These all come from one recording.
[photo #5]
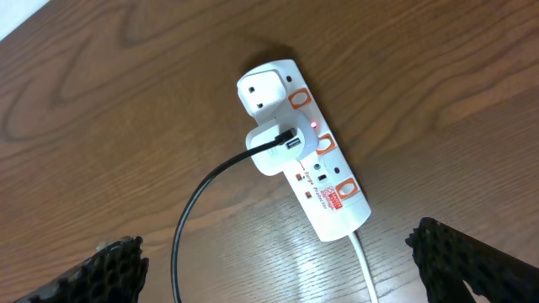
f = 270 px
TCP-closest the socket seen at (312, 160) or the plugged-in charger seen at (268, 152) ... the plugged-in charger
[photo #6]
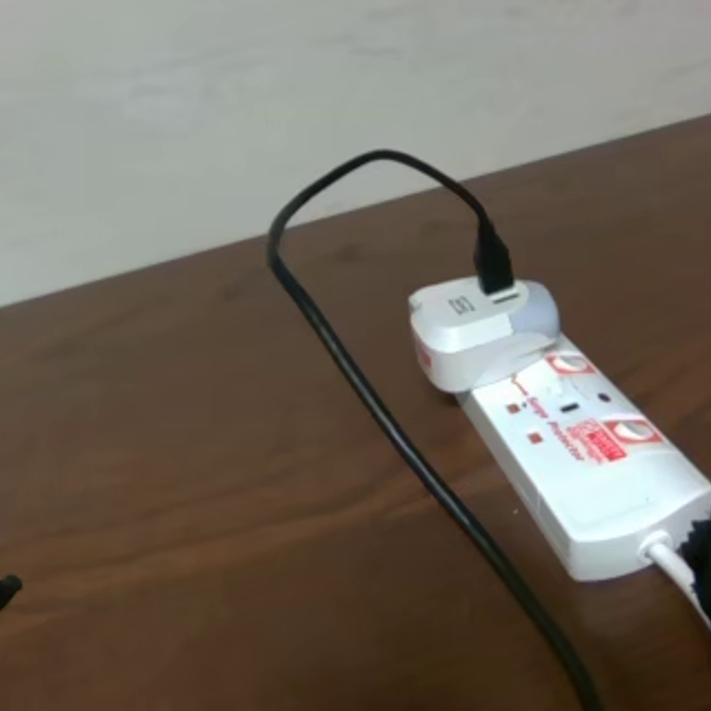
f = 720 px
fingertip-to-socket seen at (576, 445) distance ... 0.234 metres
